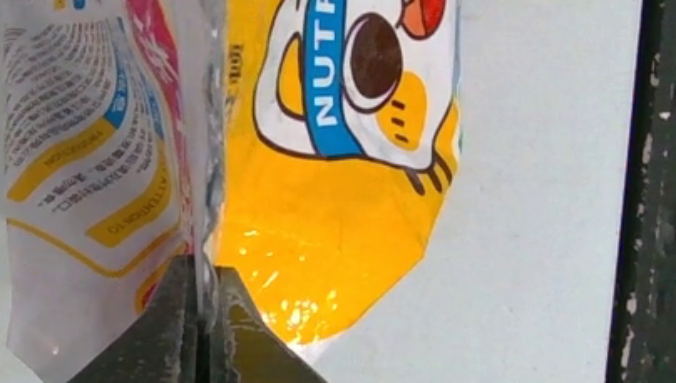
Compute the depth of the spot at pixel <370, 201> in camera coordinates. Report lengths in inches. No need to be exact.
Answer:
7 in
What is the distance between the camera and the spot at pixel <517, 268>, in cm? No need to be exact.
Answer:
39 cm
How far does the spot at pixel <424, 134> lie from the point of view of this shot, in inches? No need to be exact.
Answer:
9 in
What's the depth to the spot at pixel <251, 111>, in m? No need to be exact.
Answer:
0.16 m
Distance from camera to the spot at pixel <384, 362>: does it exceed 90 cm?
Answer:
no
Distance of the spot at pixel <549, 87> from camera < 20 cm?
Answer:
no
